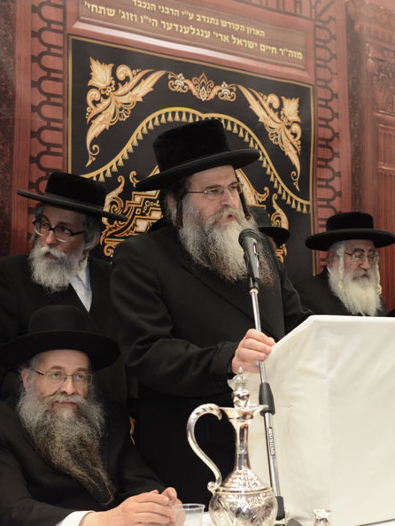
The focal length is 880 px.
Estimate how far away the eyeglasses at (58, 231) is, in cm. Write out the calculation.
Endpoints: (34, 220), (81, 235)
Physical span ≈ 14.4 cm
Apparent span = √((81 − 34)² + (235 − 220)²) = 49 px
Distance = focal length × physical span / apparent span = 880 × 14.4 / 49 = 258.6 cm
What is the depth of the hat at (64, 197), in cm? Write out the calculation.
Endpoints: (16, 192), (126, 219)
Physical span ≈ 34.4 cm
Apparent span = √((126 − 16)² + (219 − 192)²) = 113 px
Distance = focal length × physical span / apparent span = 880 × 34.4 / 113 = 267.9 cm
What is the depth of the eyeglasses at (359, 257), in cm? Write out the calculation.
Endpoints: (344, 254), (378, 256)
Physical span ≈ 13.6 cm
Apparent span = √((378 − 344)² + (256 − 254)²) = 34 px
Distance = focal length × physical span / apparent span = 880 × 13.6 / 34 = 352.0 cm
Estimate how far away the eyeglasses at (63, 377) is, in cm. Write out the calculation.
Endpoints: (32, 372), (91, 376)
Physical span ≈ 15.6 cm
Apparent span = √((91 − 32)² + (376 − 372)²) = 59 px
Distance = focal length × physical span / apparent span = 880 × 15.6 / 59 = 232.7 cm
